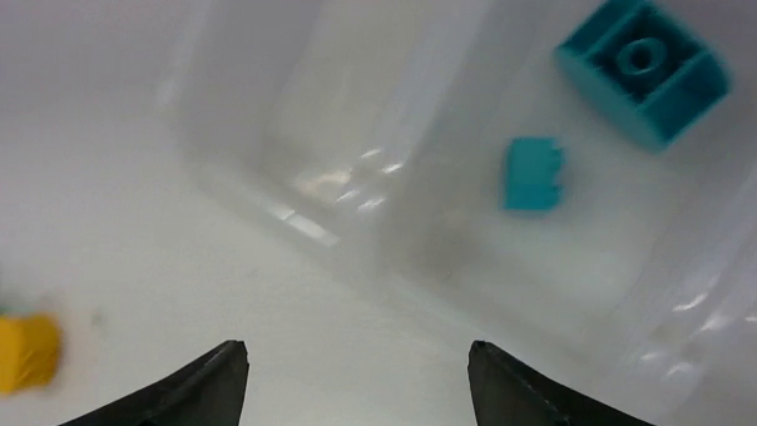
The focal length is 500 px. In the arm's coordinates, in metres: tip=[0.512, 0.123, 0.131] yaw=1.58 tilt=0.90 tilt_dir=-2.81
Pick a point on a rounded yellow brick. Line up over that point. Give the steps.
Rounded yellow brick: pixel (24, 346)
Going straight down, the gripper lands at: (445, 316)
Gap right in the picture ~ -0.302 m
Gap up in the picture ~ -0.028 m
Picture right, in the arm's axes = (cos(yaw), sin(yaw)) = (cos(1.58), sin(1.58)) = (-0.009, 1.000)
Picture up, in the arm's axes = (-sin(yaw), cos(yaw)) = (-1.000, -0.009)
Move = gap right * picture right + gap up * picture up = -0.302 * (-0.009, 1.000) + (-0.028) * (-1.000, -0.009) = (0.031, -0.302) m
Target = tip + move = (0.512, 0.123) + (0.031, -0.302) = (0.543, -0.179) m
Length of the move = sqrt(0.031**2 + (-0.302)**2) = 0.304 m
Lined up before the move (within 0.02 m)? 0.304 >= 0.02, so no
